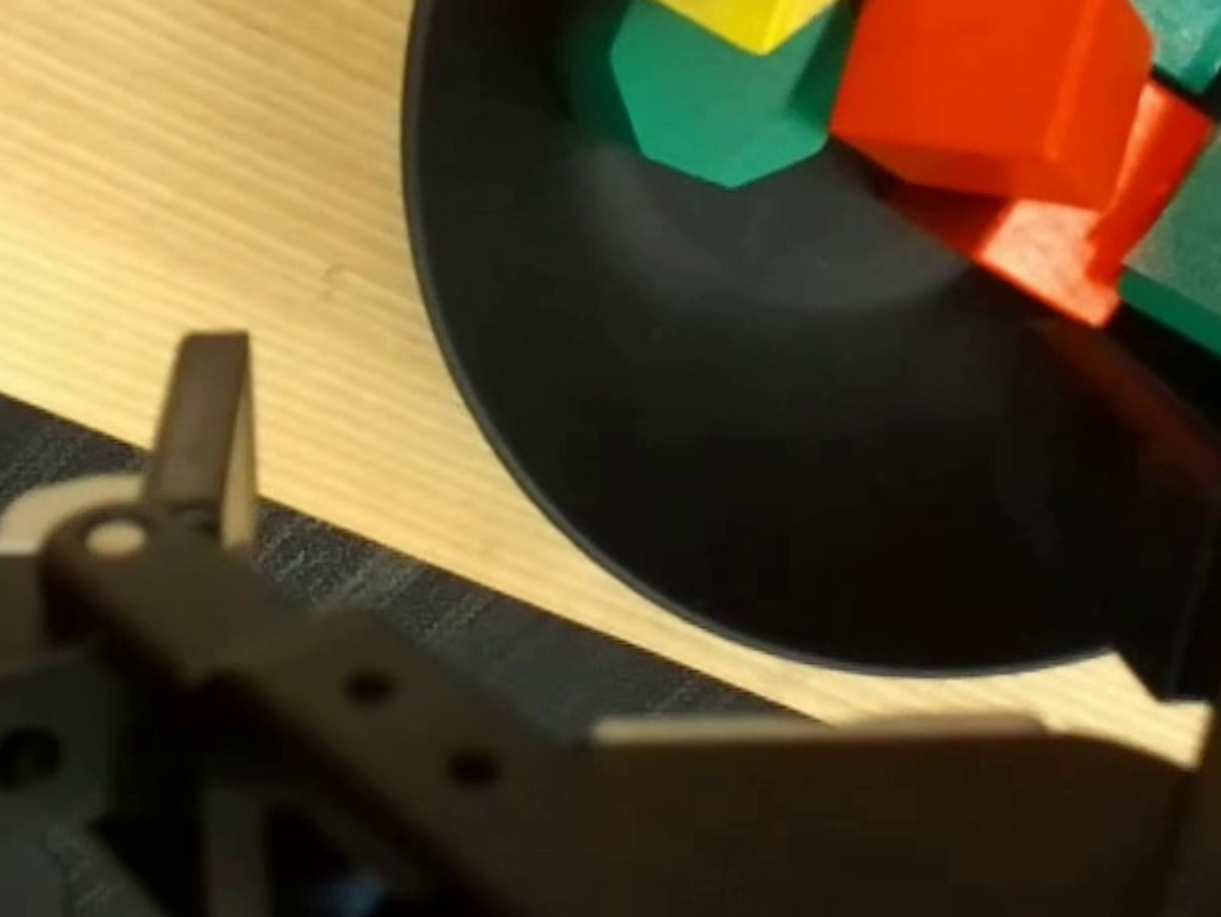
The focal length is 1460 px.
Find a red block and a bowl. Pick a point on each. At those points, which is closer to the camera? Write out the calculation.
Red block: pixel (995, 76), depth ≈ 20.0 cm
Bowl: pixel (738, 365), depth ≈ 25.9 cm
Depths: 20.0 < 25.9
Closer to the camera: red block
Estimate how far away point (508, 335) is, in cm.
22.0
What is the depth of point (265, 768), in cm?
9.0
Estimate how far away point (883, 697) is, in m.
0.30
